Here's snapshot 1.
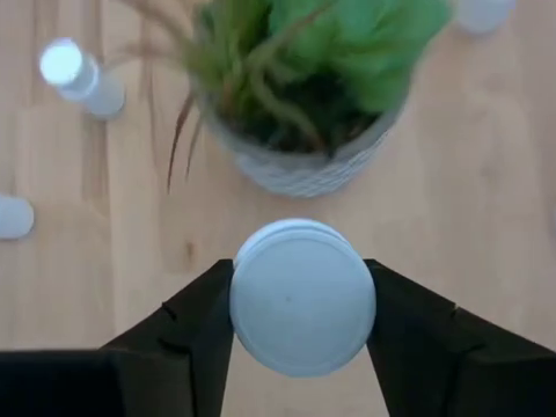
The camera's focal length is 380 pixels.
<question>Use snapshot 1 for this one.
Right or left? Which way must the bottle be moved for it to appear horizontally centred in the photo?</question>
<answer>right</answer>
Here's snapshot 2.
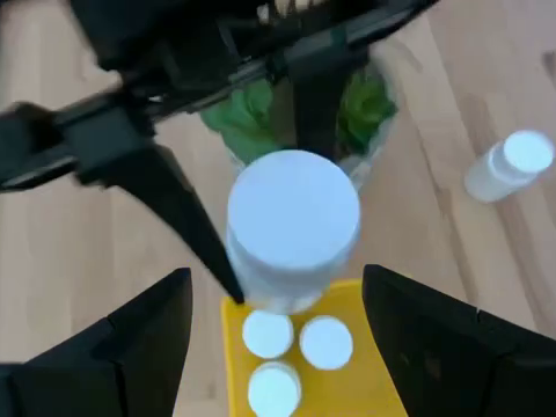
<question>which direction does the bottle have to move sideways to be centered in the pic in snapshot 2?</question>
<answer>left</answer>
